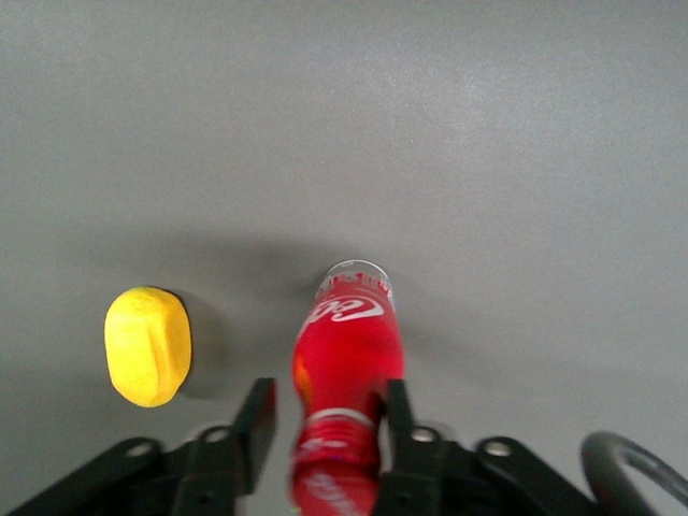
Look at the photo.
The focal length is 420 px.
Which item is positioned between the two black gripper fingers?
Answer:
A red bottle with white lettering is positioned between the gripper fingers.
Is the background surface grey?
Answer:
Yes, it is grey.
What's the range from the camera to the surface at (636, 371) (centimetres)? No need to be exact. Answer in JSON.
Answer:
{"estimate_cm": 30}
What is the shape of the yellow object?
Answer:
A rounded, irregular oval
